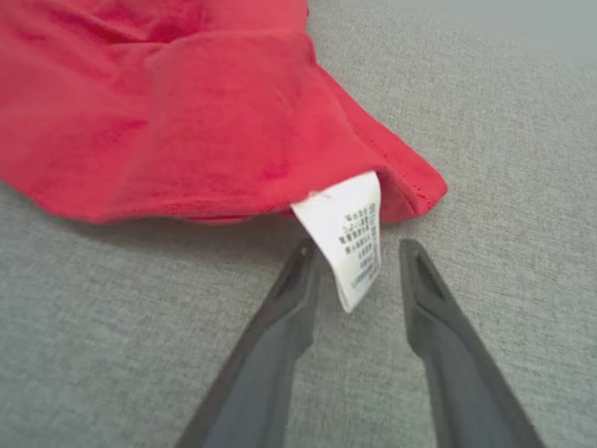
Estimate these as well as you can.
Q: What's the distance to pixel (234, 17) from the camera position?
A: 154 millimeters
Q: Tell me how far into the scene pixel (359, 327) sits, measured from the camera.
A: 112 millimeters
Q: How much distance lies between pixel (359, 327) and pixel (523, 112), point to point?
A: 161 millimeters
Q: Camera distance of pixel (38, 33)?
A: 168 millimeters
